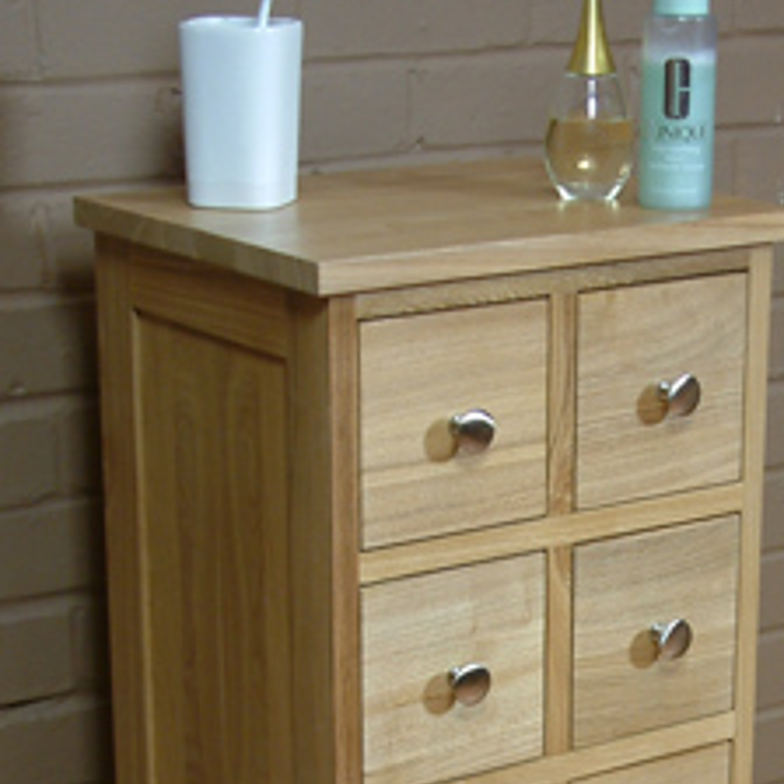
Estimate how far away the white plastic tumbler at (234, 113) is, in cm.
175.2
